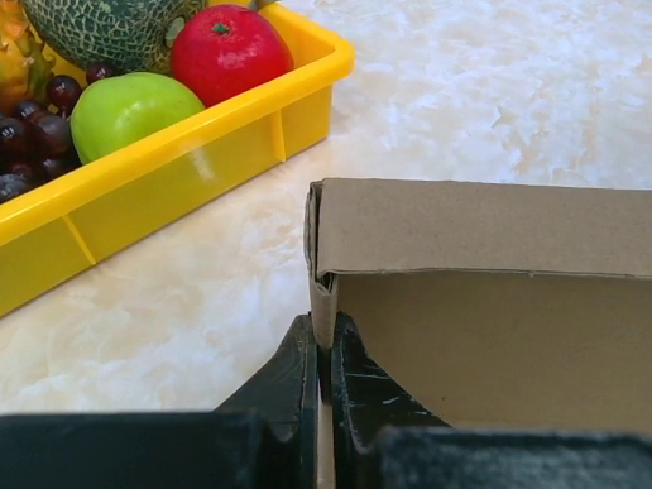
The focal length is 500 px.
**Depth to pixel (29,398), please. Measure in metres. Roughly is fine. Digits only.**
0.22

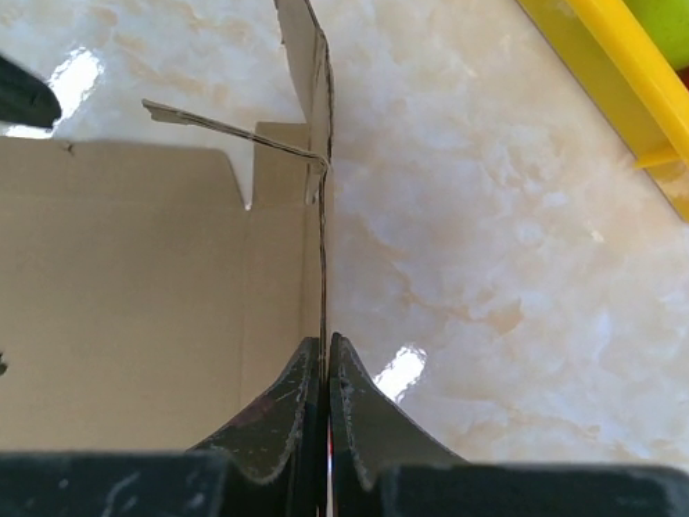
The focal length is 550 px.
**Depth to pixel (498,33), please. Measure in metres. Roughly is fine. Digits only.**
0.27

